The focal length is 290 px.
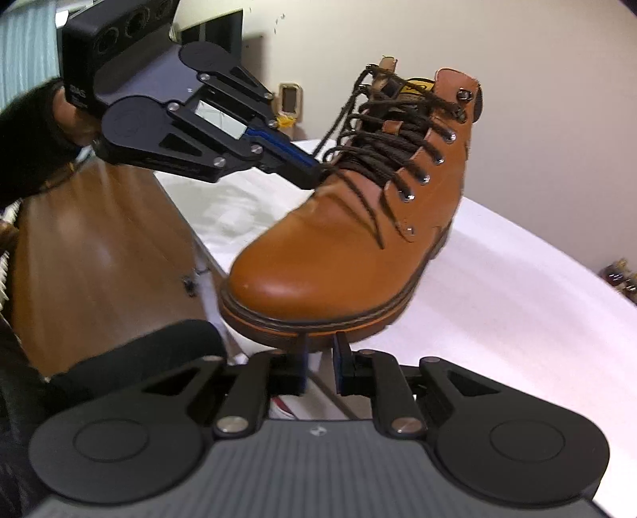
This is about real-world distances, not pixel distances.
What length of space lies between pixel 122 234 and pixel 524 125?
2573 millimetres

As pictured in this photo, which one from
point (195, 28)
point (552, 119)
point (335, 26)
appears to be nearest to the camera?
point (552, 119)

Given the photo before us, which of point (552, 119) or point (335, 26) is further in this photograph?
point (335, 26)

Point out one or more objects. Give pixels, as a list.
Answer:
- boot (350, 223)

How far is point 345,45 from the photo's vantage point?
162.6 cm

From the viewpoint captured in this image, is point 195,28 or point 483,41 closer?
point 483,41

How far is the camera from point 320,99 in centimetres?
199.0

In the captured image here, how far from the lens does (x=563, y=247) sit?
1.317 m

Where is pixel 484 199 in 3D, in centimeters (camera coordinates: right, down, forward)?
(101.9, -41.6, 157.6)

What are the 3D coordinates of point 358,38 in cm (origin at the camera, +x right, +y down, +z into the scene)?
(27.0, -153.5, 154.0)

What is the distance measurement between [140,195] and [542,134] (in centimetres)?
285.1

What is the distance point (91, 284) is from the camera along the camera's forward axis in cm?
129.5

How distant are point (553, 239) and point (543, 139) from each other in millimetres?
590

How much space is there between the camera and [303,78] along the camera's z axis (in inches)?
77.74

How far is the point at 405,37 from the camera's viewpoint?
135.8cm

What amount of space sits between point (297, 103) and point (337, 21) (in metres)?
0.766

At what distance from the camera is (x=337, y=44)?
165.4 centimetres

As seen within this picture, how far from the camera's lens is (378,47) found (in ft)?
4.925
